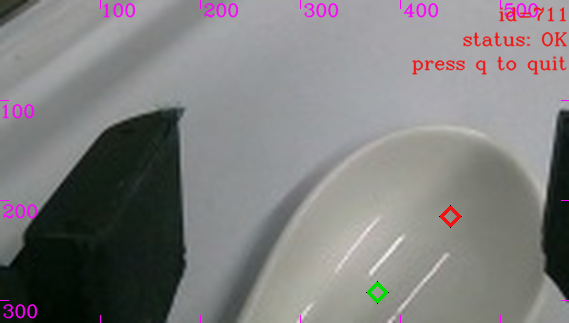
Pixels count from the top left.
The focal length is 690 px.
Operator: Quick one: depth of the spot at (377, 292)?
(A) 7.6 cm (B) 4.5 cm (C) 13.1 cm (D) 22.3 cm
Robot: C
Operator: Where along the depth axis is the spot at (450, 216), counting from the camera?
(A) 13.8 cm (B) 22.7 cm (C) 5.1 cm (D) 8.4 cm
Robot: A
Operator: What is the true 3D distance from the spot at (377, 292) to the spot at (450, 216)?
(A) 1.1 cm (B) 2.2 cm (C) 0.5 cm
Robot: B
